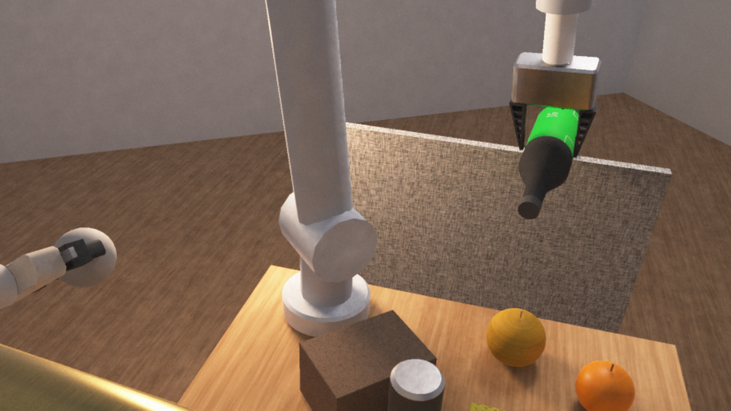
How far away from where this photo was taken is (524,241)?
3.855 ft

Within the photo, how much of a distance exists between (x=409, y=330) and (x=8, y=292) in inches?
16.68

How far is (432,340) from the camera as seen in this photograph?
2.718 ft

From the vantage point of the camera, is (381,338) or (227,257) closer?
(381,338)

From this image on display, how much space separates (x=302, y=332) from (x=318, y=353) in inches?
5.43

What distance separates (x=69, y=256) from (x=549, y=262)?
87.1 cm

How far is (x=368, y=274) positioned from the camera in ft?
4.306

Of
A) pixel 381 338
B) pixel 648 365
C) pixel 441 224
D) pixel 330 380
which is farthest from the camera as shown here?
pixel 441 224

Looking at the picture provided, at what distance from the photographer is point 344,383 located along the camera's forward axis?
653 millimetres

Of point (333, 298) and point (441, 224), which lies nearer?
point (333, 298)

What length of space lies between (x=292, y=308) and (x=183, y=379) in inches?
51.62

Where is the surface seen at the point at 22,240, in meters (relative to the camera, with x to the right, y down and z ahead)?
(-1.445, 0.146, 2.585)

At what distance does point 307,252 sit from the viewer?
0.755m

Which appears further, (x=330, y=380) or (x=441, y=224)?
(x=441, y=224)

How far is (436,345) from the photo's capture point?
821 mm

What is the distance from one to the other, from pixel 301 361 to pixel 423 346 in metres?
0.142

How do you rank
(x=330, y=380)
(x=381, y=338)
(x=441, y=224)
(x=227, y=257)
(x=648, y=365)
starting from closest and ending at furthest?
(x=330, y=380) → (x=381, y=338) → (x=648, y=365) → (x=441, y=224) → (x=227, y=257)

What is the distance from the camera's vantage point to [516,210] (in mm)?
1147

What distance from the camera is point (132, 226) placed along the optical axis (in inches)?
106.64

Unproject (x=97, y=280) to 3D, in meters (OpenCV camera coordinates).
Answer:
(-0.295, 0.082, 0.674)

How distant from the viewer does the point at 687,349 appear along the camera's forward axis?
217.9cm

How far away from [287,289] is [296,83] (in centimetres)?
32.0

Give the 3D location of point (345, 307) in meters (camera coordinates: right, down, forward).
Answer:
(-0.027, 0.138, 0.825)
